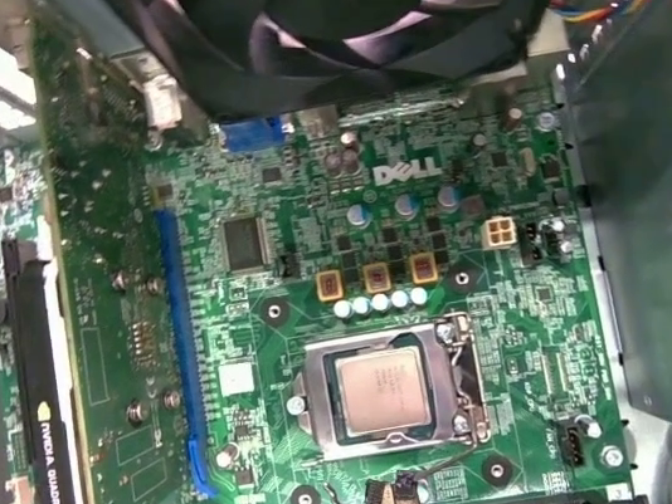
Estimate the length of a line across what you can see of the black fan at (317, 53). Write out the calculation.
Actual size ≈ 9.7 cm
Opposite edges: (154, 53), (522, 53)
Apparent size = 522 - 154 = 368 px
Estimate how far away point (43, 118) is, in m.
0.134
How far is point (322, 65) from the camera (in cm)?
14.1
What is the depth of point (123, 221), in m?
0.165
